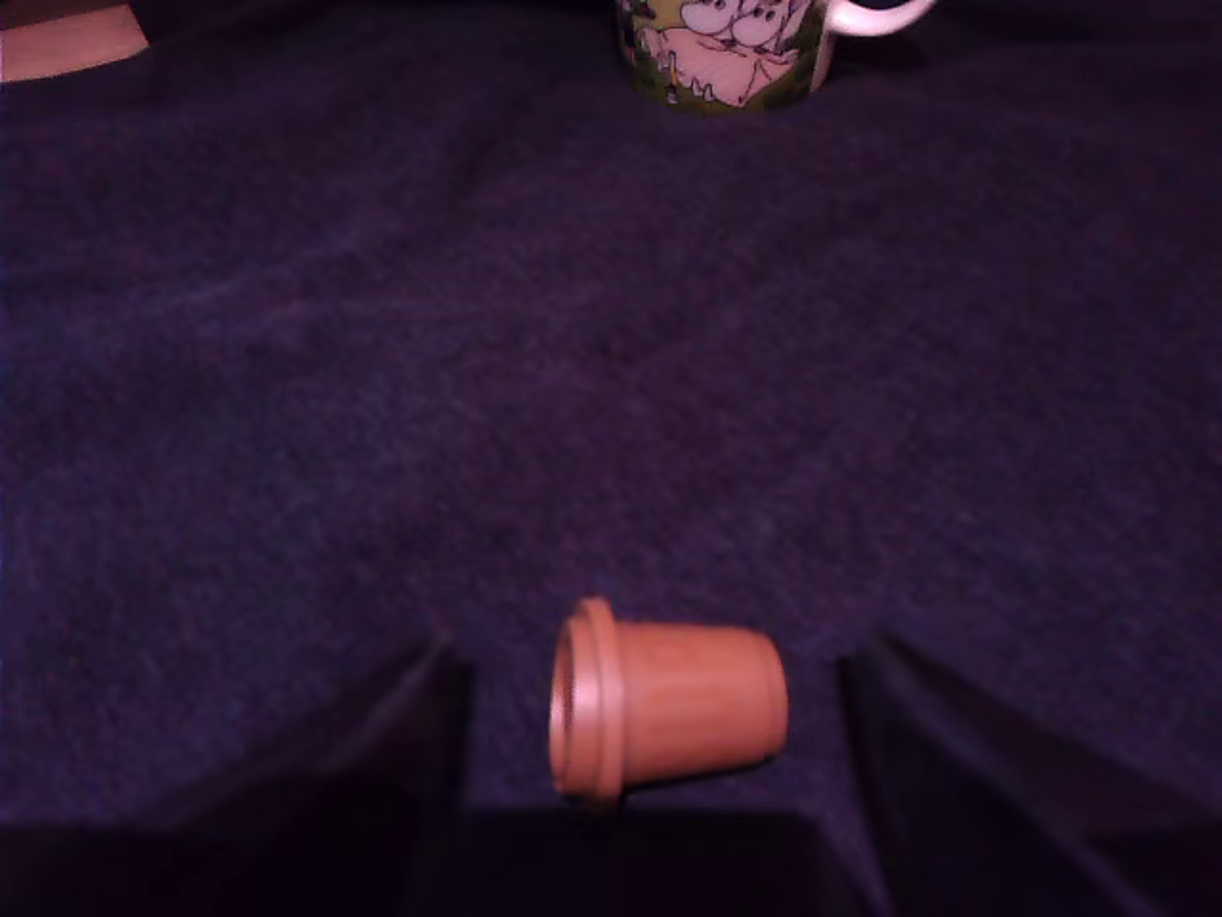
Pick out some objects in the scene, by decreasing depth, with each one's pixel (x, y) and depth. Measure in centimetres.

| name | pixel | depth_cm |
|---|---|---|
| flat wooden piece | [73, 42] | 35.1 |
| mug with cartoon print | [705, 56] | 26.6 |
| small terracotta pot | [632, 703] | 12.1 |

